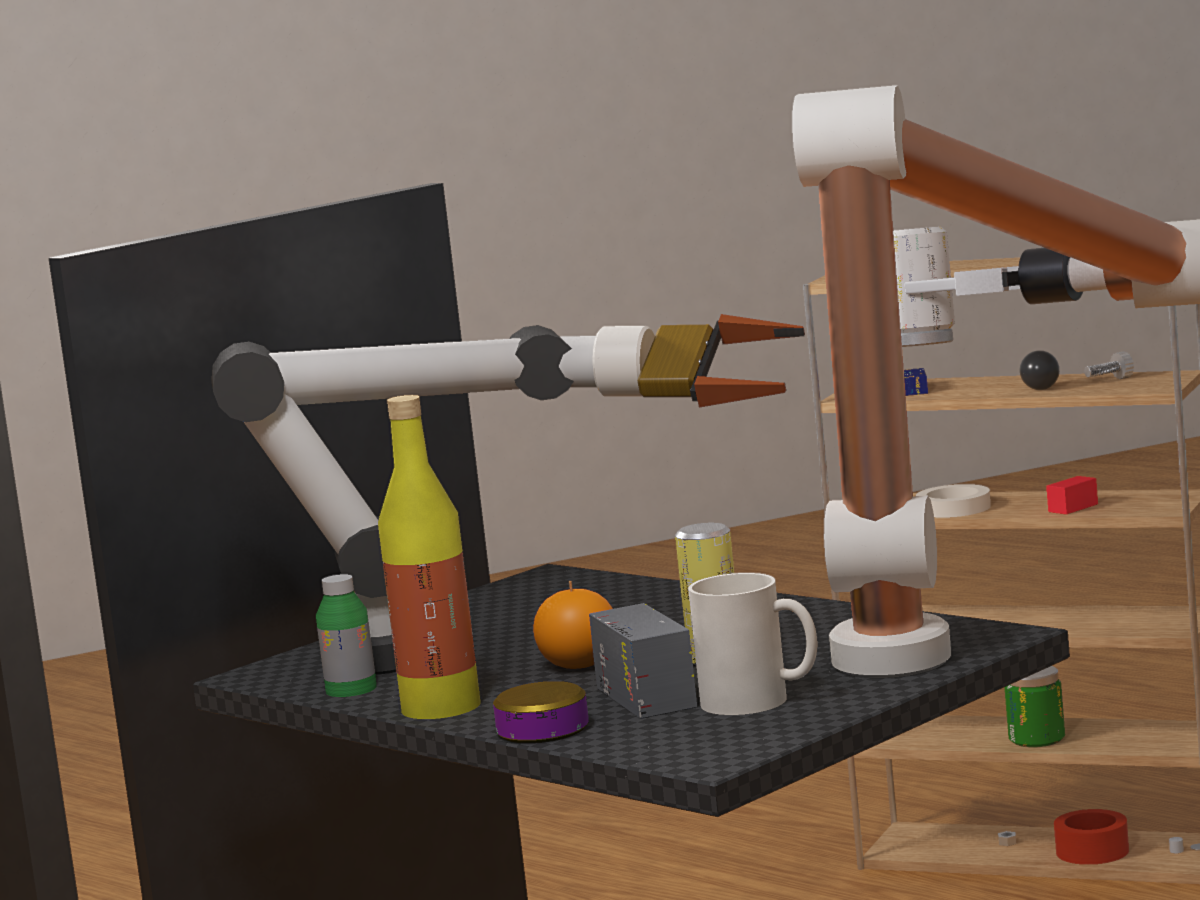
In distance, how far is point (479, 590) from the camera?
3085mm

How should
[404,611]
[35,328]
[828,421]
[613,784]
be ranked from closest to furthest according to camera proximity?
[613,784], [404,611], [35,328], [828,421]

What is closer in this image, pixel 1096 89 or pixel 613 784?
pixel 613 784

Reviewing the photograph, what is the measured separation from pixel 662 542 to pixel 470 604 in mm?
3417

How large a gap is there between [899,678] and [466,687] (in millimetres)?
407

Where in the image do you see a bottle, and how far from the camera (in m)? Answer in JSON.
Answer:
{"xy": [425, 579], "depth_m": 2.578}

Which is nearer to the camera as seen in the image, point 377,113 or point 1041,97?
point 377,113

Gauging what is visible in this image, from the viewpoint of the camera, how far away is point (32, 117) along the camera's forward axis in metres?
5.79

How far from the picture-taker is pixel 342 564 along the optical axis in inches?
108.62

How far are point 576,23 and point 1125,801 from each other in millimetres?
2548

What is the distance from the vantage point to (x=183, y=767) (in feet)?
9.73

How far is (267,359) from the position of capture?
271.1 centimetres

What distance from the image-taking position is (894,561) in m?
2.56

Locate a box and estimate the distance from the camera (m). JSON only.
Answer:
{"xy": [643, 660], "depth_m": 2.524}

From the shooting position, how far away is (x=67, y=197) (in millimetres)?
5838

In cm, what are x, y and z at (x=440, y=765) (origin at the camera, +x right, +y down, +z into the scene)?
(-18.7, 36.9, 323.4)

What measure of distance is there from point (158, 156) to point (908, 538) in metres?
3.63

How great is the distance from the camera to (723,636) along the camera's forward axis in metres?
2.50

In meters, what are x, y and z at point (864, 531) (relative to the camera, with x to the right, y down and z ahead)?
(0.246, 0.076, 2.569)
